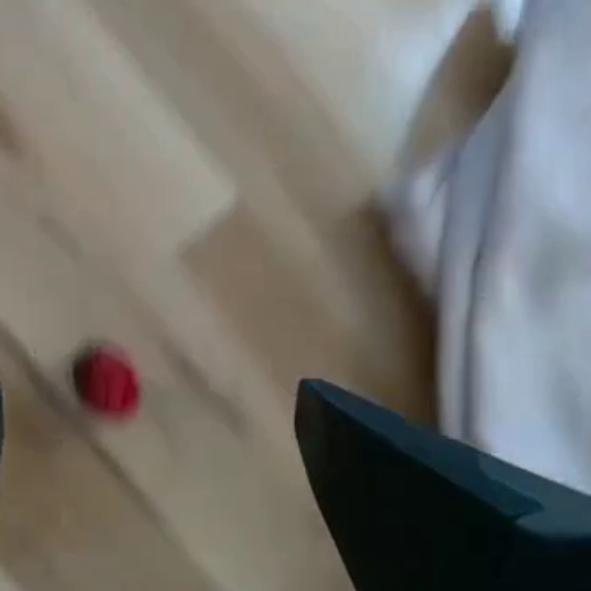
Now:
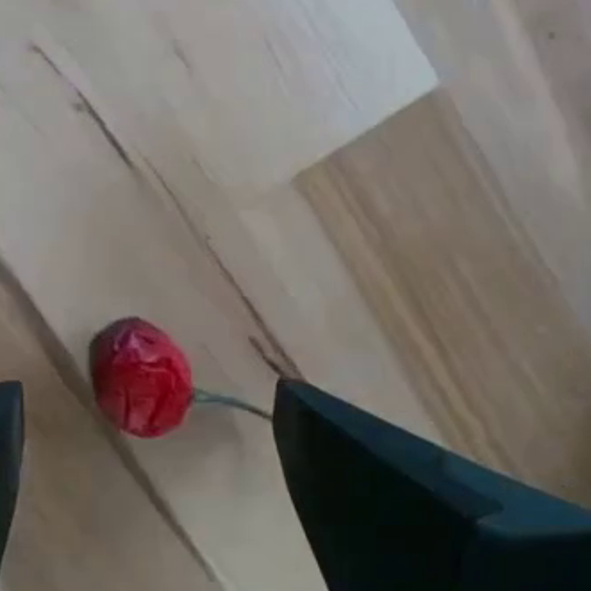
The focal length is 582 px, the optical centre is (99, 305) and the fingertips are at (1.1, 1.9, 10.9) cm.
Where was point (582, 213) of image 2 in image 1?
[329, 273]
